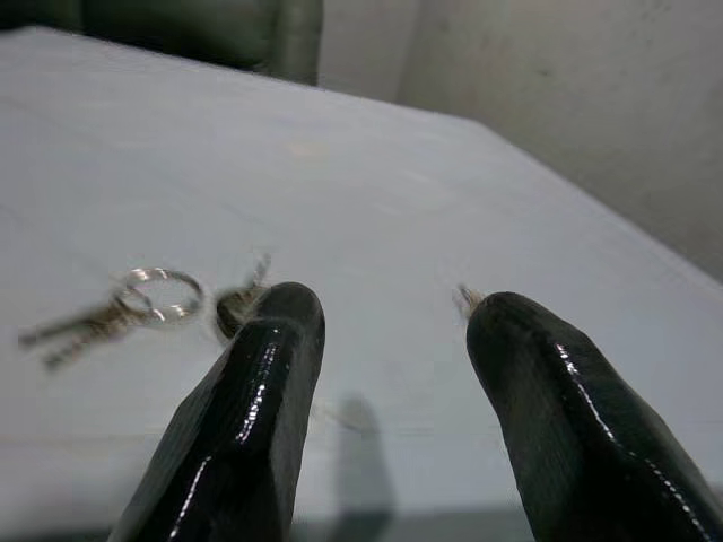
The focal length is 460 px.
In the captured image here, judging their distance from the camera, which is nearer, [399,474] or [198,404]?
[198,404]

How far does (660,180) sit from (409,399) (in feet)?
2.730

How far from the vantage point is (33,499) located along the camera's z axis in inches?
5.37

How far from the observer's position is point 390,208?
1.342 ft

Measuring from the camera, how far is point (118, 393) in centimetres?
17.5

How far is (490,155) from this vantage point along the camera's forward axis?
78.2 centimetres

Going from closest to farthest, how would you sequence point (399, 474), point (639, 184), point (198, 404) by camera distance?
point (198, 404)
point (399, 474)
point (639, 184)

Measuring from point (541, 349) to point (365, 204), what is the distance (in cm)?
33.5

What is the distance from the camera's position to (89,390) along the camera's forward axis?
173 millimetres

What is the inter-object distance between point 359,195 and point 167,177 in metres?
0.161

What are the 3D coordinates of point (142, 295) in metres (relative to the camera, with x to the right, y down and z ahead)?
(-0.112, 0.011, 0.227)

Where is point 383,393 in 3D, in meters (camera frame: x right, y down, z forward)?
(0.007, 0.055, 0.207)

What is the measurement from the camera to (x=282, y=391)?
0.214 feet

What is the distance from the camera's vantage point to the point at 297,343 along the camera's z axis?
74mm

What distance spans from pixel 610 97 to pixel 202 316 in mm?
877

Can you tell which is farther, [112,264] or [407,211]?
[407,211]

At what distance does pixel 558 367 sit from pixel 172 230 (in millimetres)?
266

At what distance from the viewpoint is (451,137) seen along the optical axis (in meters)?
0.793

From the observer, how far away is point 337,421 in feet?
0.617

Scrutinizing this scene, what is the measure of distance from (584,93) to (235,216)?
78.9 cm

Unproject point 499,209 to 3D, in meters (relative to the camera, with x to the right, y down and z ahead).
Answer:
(0.139, -0.066, 0.481)

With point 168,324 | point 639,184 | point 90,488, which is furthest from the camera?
point 639,184

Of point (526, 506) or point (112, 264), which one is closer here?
point (526, 506)
